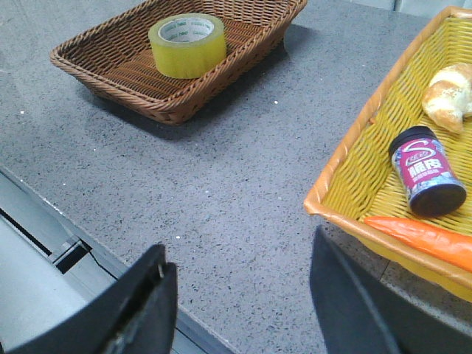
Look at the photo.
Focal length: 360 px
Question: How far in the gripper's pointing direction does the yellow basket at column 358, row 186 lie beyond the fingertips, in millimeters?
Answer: I'd say 222 millimeters.

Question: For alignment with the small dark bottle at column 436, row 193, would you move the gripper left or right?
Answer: For the small dark bottle at column 436, row 193, it's right.

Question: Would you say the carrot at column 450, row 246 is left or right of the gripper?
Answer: right

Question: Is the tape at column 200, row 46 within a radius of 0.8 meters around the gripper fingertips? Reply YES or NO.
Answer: YES.

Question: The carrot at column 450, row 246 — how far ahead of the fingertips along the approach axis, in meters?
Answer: 0.155 meters along the approach axis.

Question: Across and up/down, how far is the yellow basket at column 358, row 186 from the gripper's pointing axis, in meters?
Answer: The sideways and vertical offset from the gripper's axis to the yellow basket at column 358, row 186 is 0.114 meters to the right and 0.067 meters down.

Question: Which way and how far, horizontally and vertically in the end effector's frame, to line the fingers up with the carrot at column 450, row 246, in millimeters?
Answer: The alignment correction needed for the carrot at column 450, row 246 in the gripper's own frame is 168 millimeters to the right and 90 millimeters down.

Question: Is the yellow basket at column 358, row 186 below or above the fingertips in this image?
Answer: The yellow basket at column 358, row 186 appears above the fingertips in the image.

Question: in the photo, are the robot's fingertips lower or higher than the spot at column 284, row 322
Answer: In the photo, the robot's fingertips appear higher than the spot at column 284, row 322.

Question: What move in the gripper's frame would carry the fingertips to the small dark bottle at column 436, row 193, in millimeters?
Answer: The gripper should go 172 millimeters to the right, 61 millimeters down and 194 millimeters forward.

